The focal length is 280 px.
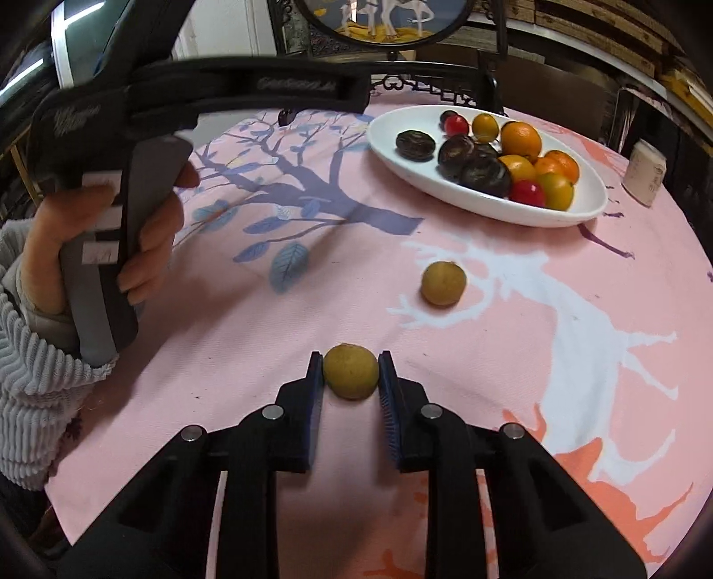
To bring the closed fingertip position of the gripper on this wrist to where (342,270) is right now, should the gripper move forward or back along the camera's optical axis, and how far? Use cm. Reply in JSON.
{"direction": "forward", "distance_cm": 4.0}

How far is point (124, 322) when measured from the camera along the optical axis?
0.11m

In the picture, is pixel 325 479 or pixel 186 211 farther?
pixel 186 211

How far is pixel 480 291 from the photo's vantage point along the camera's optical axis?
5.89 inches

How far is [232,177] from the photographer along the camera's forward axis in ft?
0.92

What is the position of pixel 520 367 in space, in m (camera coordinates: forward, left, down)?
(0.117, -0.086, 0.039)

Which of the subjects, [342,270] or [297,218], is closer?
[342,270]

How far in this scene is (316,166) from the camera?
263 millimetres

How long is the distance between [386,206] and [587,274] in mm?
168

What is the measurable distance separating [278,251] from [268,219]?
0.140 feet

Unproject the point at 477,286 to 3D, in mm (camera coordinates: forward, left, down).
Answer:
(152, -74, -3)

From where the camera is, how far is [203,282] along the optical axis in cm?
17.4

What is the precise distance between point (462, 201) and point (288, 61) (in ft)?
0.45

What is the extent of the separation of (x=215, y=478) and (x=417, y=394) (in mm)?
75

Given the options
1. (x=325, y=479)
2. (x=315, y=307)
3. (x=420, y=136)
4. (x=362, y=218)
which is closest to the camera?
(x=325, y=479)

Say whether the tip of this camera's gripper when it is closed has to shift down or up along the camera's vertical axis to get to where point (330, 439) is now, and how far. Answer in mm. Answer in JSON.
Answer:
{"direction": "down", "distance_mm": 28}

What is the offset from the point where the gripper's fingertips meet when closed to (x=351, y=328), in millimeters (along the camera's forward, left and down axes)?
(14, 1, -17)

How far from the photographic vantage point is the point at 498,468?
0.197 ft

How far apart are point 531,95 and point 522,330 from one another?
112.5cm

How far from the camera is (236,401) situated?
120mm

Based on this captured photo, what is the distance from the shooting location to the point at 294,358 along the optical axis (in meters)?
0.13

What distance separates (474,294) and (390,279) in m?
0.05

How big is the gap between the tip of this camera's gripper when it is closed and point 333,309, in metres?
0.04

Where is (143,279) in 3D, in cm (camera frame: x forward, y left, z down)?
(10.8, 10.5, -0.6)

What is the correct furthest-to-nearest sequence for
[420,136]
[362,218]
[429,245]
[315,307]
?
[420,136], [362,218], [429,245], [315,307]

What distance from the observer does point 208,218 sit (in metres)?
0.23

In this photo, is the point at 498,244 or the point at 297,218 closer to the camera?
the point at 498,244
